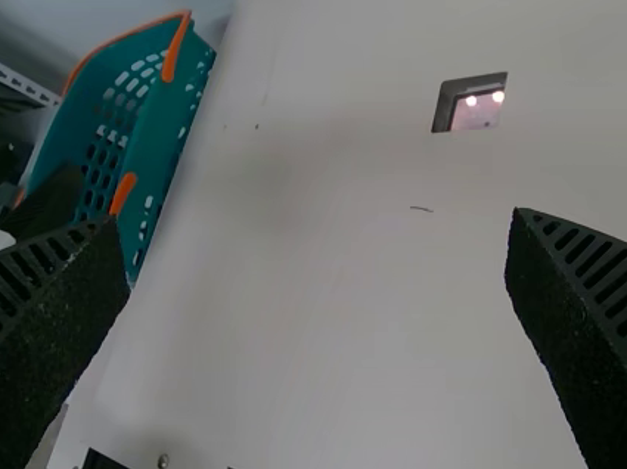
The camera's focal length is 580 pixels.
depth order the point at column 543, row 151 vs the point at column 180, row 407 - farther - The point at column 180, row 407.
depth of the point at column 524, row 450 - 0.35 metres.
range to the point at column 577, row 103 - 0.41 metres.
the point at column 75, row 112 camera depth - 0.89 metres.
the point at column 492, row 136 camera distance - 0.45 metres.
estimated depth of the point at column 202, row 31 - 0.92 metres.
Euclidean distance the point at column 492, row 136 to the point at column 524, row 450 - 0.23 metres.
